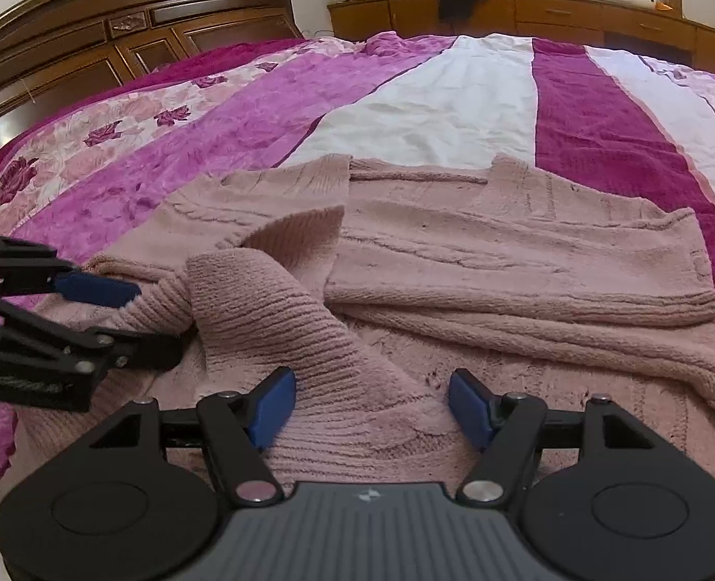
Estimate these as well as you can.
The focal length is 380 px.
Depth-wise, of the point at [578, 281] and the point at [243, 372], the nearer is the point at [243, 372].
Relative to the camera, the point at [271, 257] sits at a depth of 160 mm.
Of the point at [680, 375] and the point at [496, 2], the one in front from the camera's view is the point at [680, 375].
